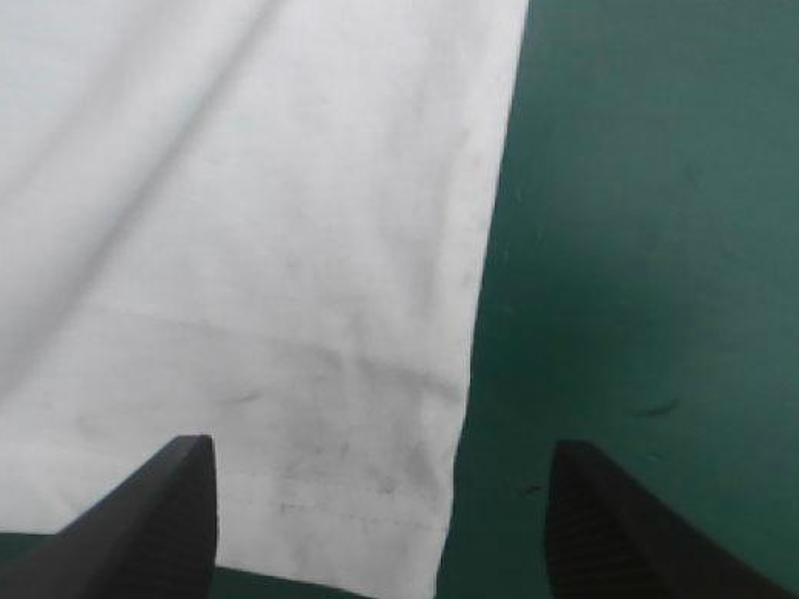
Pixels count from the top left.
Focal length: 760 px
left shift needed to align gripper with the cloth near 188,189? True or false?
true
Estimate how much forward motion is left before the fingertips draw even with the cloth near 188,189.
5.1 centimeters
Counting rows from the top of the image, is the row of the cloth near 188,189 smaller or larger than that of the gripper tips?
smaller
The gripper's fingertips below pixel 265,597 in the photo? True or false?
false
